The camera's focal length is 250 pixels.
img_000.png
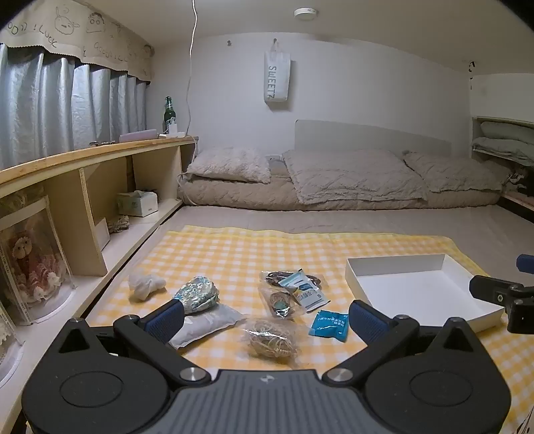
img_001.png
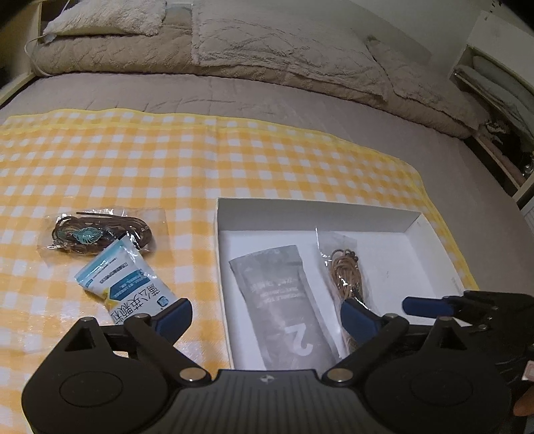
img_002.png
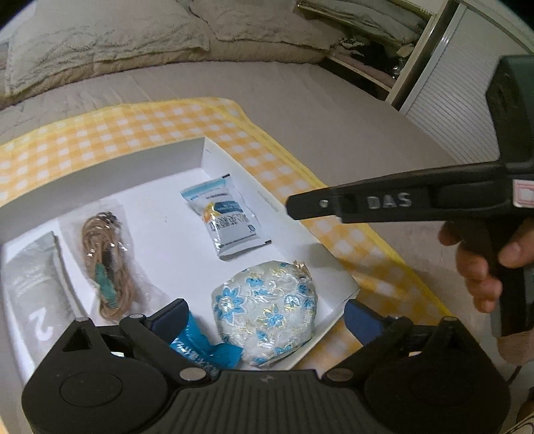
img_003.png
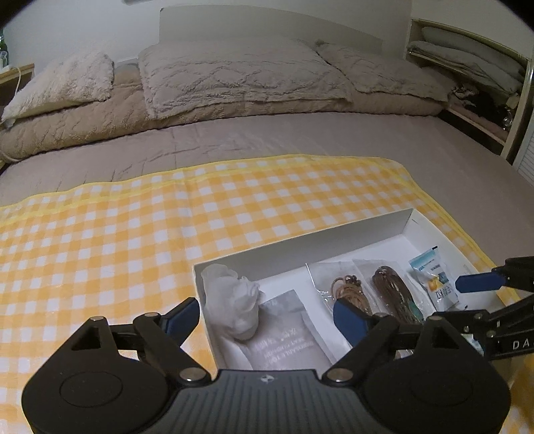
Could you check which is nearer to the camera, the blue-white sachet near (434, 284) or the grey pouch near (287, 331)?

grey pouch

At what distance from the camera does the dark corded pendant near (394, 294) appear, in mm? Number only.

252

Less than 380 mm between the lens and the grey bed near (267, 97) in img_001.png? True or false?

False

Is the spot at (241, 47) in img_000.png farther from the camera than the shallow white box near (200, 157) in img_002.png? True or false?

True

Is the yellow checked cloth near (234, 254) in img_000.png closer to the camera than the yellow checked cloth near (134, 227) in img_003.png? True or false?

False

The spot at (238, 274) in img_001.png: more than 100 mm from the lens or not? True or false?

True

